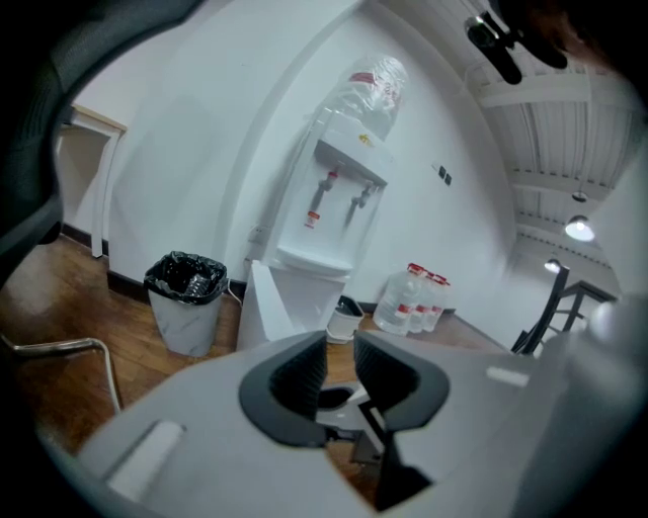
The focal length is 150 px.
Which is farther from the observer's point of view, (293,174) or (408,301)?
(408,301)

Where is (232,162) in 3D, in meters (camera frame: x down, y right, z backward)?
(-0.312, -0.311, -0.402)

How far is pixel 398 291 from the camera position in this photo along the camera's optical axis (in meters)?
0.98

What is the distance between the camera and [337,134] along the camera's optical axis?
1.038 ft

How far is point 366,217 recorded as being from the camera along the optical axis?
0.45 meters

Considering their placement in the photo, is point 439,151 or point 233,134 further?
point 439,151

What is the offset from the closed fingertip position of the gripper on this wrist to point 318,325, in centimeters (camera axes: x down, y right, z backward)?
(19.9, -4.1, -42.4)

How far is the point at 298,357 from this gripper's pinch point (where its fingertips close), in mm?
43

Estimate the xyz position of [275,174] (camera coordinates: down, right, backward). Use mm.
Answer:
(-405, -251, -666)

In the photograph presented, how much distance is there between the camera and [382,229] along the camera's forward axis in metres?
0.98

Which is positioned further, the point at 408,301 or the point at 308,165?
the point at 408,301

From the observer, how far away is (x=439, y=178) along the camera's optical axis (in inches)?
41.52

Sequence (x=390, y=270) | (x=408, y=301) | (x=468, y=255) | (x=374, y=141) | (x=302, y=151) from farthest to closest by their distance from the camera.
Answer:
(x=468, y=255)
(x=390, y=270)
(x=408, y=301)
(x=374, y=141)
(x=302, y=151)

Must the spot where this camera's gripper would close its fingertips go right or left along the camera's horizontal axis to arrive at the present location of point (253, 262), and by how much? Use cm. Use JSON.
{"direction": "left", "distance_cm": 19.8}

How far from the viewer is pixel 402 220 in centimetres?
102.1

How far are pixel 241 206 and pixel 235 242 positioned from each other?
18.0cm

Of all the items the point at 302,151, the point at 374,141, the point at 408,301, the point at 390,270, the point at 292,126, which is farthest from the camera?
the point at 390,270

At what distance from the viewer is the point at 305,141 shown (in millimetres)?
310

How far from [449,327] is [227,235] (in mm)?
2206

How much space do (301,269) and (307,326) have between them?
246mm

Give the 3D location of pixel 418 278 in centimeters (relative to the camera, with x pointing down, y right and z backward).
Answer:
(15.0, 63.9, -96.6)

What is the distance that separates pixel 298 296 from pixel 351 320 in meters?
0.35

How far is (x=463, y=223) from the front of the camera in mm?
1343

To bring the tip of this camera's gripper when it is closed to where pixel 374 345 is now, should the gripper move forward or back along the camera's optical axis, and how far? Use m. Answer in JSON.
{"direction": "back", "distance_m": 0.028}

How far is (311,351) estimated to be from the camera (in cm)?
8.8

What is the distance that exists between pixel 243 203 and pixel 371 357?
78.7 cm

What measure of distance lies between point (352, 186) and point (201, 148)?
512 mm
